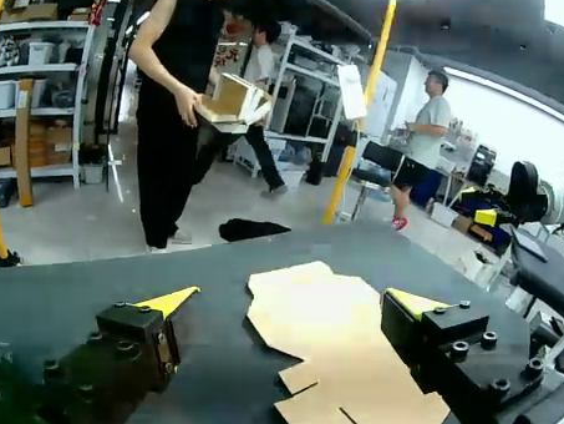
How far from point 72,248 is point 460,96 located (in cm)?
568.0

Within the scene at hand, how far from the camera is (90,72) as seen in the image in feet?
6.002

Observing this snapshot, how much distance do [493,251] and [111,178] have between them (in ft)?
16.734

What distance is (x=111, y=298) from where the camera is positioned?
1.025 ft

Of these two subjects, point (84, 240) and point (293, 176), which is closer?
point (84, 240)

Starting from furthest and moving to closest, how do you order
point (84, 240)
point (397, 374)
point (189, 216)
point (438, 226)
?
point (438, 226)
point (189, 216)
point (84, 240)
point (397, 374)

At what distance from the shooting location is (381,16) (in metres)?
3.277

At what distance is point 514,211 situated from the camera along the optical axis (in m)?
0.325

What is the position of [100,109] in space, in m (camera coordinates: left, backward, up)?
(1.838, -2.026, 0.992)

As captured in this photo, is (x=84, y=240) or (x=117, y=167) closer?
(x=84, y=240)

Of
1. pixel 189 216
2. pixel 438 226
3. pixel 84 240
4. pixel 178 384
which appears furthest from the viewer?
pixel 438 226

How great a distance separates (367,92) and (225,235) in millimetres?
1397

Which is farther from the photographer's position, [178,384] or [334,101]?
[334,101]

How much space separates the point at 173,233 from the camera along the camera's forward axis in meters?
1.720

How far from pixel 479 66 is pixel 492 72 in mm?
255

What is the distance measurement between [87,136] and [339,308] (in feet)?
9.207

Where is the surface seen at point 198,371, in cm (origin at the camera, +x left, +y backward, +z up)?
(10.3, -26.8, -19.4)

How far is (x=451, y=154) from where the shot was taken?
3.934 metres

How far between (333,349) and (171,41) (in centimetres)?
108.9

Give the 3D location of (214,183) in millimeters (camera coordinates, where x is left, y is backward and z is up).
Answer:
(721, -2746, 296)

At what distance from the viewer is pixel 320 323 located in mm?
391

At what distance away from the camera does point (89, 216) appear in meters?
1.571

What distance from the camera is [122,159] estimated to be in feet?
8.680
